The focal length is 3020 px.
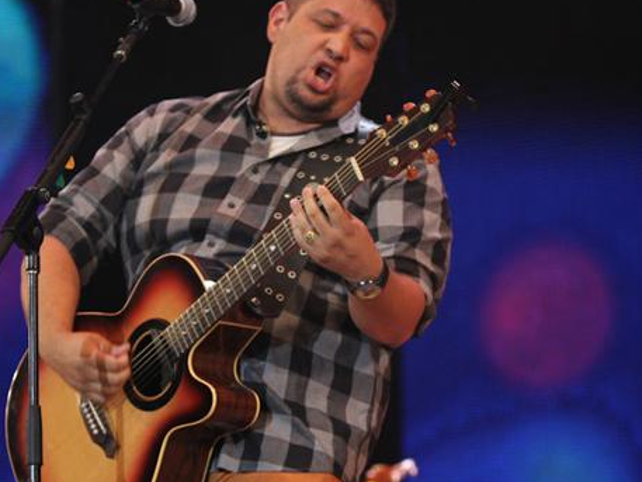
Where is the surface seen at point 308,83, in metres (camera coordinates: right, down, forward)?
(-0.03, -0.35, 6.66)

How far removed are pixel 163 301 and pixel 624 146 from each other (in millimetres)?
7323

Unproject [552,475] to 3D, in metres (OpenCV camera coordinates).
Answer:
(1.02, 1.03, 13.32)

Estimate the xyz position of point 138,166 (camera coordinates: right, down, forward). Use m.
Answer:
(-0.43, -0.18, 7.12)

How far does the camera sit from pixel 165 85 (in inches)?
481

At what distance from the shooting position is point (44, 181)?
6.02 m

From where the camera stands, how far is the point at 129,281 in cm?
703

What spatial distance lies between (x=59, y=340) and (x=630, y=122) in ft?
23.8

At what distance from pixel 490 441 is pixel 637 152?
1.47 m

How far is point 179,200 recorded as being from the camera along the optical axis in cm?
680

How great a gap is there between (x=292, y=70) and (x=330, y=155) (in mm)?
249

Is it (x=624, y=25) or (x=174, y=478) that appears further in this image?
(x=624, y=25)

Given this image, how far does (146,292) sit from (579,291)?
283 inches

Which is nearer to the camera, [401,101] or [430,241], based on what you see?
[430,241]

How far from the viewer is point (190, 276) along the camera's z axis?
20.8 feet

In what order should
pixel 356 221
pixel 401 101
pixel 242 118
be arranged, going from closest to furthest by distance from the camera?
pixel 356 221 < pixel 242 118 < pixel 401 101

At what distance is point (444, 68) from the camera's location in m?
13.1

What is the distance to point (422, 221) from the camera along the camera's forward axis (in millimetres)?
6465

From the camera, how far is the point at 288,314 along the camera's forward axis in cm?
644

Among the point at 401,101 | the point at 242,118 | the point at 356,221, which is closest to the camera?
the point at 356,221

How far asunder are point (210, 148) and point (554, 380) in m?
6.69

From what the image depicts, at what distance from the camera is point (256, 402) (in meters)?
6.21
